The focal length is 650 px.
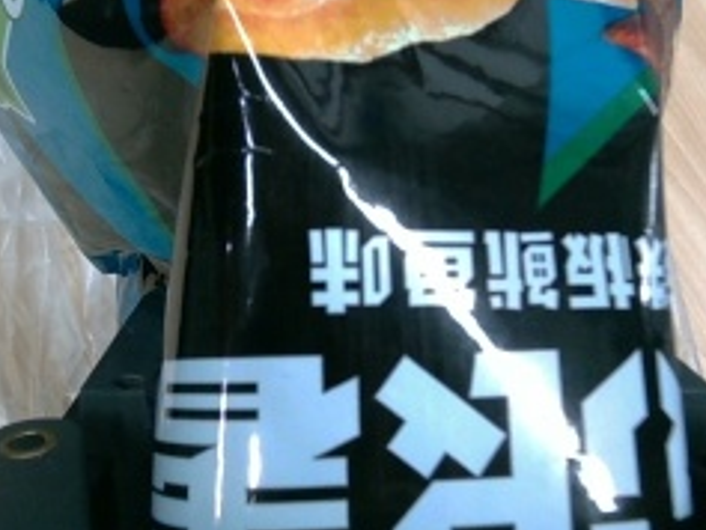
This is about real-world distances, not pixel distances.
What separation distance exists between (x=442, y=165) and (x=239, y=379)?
2.8cm

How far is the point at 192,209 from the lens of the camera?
63 millimetres

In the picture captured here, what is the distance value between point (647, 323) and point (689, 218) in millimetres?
321

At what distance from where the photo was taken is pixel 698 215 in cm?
35.3

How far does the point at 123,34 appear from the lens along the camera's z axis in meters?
0.067

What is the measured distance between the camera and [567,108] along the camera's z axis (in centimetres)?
6.6

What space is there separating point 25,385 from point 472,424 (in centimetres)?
19.0

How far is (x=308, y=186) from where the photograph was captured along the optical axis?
0.200 feet

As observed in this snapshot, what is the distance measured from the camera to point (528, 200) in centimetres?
6.5

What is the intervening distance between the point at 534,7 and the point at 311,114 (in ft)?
0.082

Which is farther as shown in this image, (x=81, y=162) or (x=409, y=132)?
(x=81, y=162)

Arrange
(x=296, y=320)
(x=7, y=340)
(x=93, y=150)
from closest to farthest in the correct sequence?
1. (x=296, y=320)
2. (x=93, y=150)
3. (x=7, y=340)

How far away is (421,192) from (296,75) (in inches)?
0.64

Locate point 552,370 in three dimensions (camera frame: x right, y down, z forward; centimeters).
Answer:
(1.9, 1.0, 6.3)

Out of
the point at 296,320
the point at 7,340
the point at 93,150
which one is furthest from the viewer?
the point at 7,340

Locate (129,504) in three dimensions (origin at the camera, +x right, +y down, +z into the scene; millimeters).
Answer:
(-26, 27, 72)

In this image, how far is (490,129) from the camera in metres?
0.065

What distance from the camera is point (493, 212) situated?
64mm

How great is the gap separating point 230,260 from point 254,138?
0.012 meters

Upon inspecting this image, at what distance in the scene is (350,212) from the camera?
0.061m

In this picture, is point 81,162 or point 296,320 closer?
point 296,320

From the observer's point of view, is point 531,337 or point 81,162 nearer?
point 531,337

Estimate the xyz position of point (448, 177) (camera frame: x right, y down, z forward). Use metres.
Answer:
(0.009, -0.008, 0.064)
